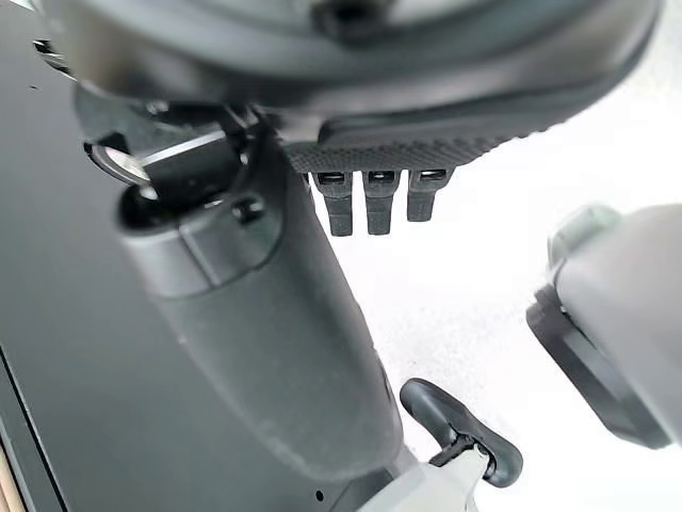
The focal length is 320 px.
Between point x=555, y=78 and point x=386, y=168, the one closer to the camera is point x=555, y=78.
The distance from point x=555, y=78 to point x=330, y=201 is 10.7 centimeters.
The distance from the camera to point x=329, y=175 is 12.4 centimeters.
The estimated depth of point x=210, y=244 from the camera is 4.7 centimeters.
